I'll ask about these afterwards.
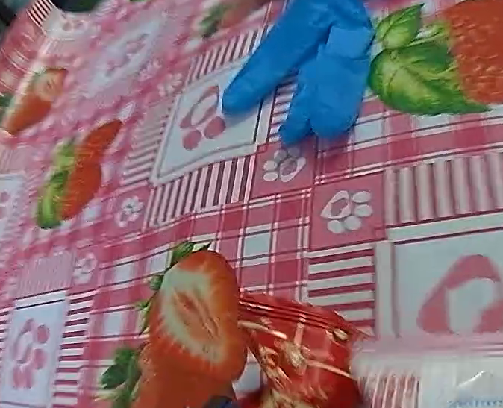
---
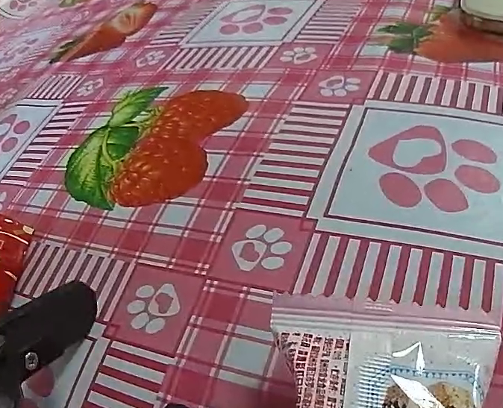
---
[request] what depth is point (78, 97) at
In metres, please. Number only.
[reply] 0.260
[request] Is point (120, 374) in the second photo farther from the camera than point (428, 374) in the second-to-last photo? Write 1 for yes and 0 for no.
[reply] 1
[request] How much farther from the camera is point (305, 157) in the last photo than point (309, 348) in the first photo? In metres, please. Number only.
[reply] 0.046
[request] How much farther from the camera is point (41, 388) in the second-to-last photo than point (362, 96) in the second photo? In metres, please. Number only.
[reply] 0.031
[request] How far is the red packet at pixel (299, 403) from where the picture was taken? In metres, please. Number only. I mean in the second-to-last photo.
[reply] 0.114
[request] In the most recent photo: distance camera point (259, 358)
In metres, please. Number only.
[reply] 0.121
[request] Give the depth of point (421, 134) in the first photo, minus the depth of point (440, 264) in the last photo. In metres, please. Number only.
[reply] 0.036
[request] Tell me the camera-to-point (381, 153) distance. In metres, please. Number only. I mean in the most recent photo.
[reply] 0.163
